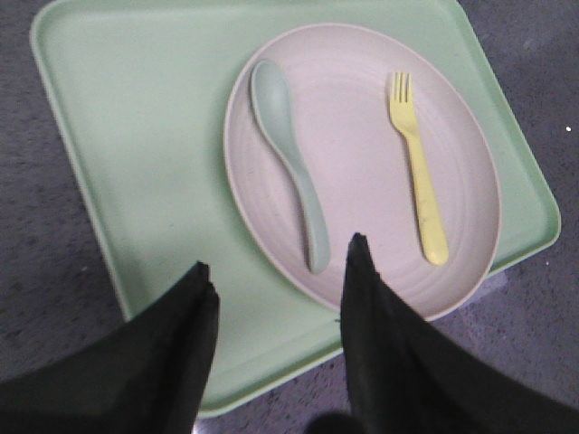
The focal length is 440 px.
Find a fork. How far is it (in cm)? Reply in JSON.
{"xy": [403, 117], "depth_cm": 36.6}
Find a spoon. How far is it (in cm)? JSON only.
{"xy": [270, 88], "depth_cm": 30.0}
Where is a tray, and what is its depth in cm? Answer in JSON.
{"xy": [139, 72], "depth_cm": 28.7}
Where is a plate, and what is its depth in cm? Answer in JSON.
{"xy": [338, 67], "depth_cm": 35.6}
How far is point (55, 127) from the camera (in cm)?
25.9
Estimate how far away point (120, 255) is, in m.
0.248
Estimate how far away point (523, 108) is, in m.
0.445
